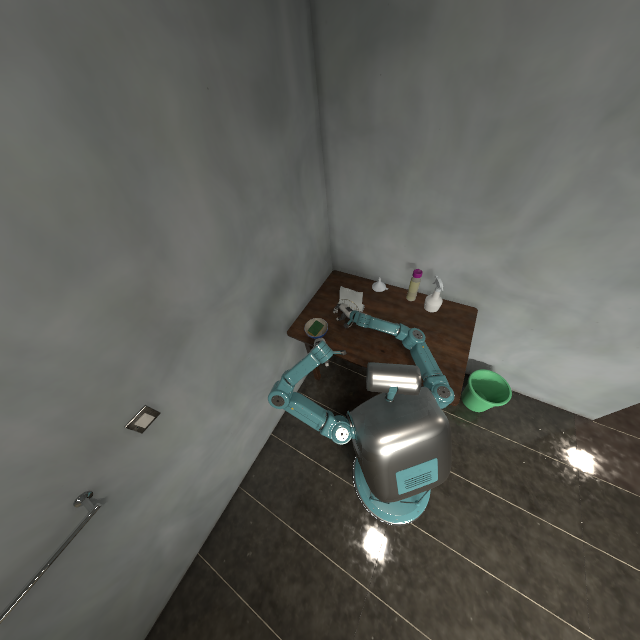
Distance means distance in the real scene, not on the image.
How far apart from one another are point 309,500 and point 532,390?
1.854 m

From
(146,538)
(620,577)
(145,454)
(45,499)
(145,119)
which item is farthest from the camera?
(620,577)

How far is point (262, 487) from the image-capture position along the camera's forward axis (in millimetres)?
1688

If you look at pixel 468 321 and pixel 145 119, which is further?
pixel 468 321

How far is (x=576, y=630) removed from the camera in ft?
3.843

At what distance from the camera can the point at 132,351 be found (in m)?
0.751

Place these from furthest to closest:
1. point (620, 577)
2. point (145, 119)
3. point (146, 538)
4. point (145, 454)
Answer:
point (620, 577) → point (146, 538) → point (145, 454) → point (145, 119)

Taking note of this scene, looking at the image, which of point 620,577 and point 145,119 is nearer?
point 145,119

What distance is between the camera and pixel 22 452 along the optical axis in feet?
1.952

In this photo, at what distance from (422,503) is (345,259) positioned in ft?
5.289

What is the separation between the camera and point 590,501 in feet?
4.778

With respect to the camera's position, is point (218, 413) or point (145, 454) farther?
point (218, 413)

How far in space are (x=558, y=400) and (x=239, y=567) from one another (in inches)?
97.35

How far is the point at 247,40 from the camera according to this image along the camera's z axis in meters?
0.752

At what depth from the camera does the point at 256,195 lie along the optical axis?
3.235 ft

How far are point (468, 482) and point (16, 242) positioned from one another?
232.5 cm

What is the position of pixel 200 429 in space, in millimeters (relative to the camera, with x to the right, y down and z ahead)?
(-586, 537, 1150)

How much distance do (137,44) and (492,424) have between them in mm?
2560

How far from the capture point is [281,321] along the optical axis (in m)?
1.487

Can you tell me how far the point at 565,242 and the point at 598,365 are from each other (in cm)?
90.0

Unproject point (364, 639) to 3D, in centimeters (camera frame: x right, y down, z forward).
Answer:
(23.2, 166.8, 122.5)

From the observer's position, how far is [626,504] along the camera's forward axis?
1.431 metres

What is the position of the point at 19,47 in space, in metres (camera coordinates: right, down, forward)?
(-0.532, -0.482, 0.415)
